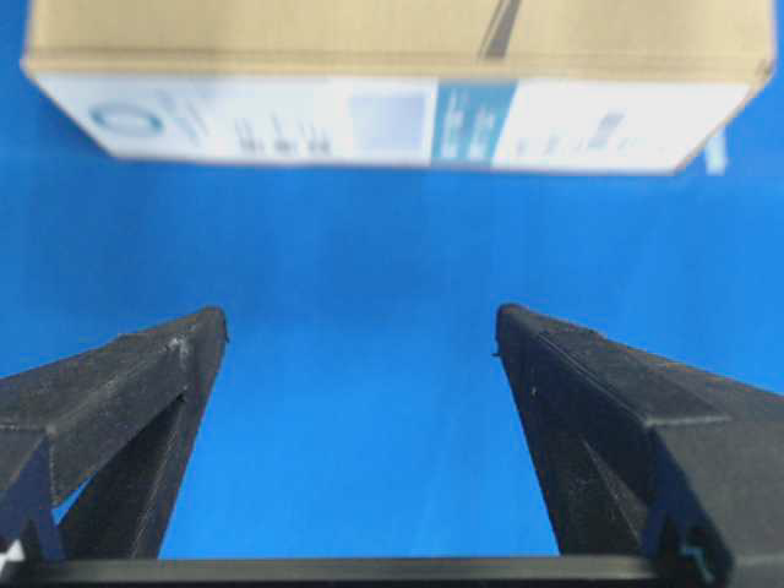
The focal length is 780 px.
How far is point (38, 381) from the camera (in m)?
0.115
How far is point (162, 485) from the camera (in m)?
0.134
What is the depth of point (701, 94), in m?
0.221
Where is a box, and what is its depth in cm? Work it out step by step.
Position in the image: (578, 86)
Edge pixels: (41, 86), (763, 86)
Size in the image = 763 - 41 = 722 px
Actual size ≈ 20.8 cm
Distance from the camera = focal length × actual size / size in the image = 780 × 20.8 / 722 = 22.5 cm
